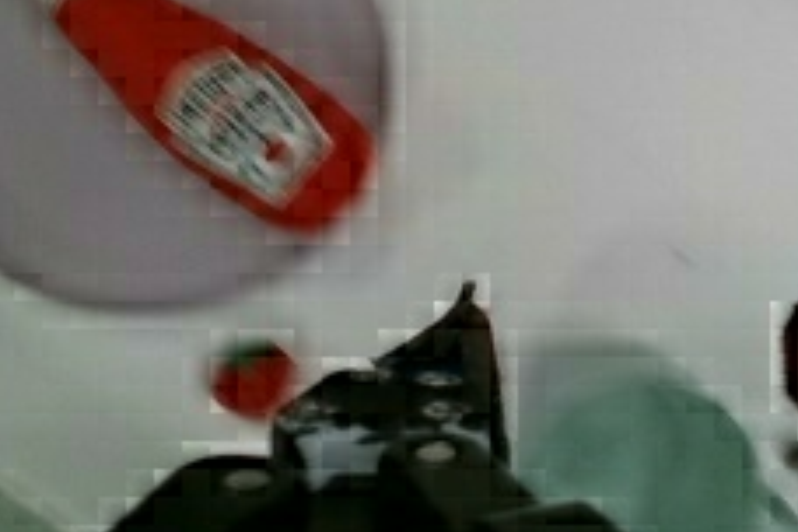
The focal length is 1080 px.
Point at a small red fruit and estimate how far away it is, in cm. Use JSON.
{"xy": [253, 376], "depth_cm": 58.4}
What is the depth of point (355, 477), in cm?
10.7
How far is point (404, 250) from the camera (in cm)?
58.2
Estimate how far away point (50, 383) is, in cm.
58.2
